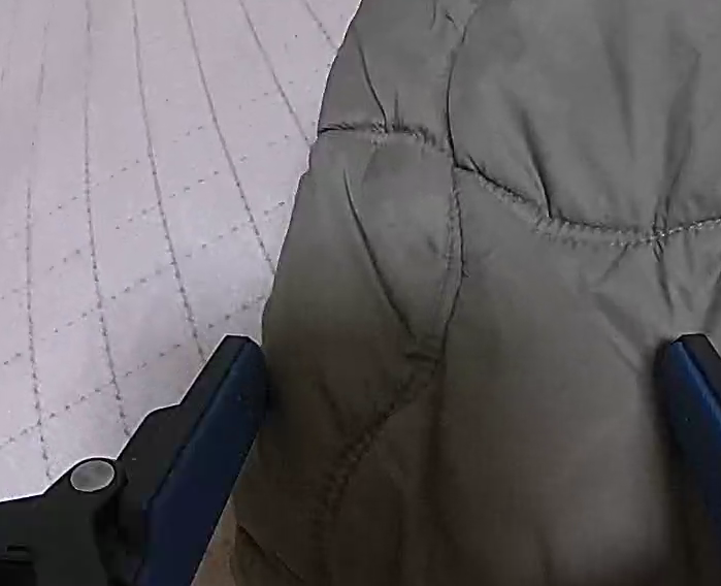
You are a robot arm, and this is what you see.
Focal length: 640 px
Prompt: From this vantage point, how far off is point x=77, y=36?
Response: I'd say 371 mm.

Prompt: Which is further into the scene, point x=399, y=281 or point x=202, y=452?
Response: Probably point x=399, y=281.

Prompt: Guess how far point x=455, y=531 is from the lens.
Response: Estimated at 103 mm.

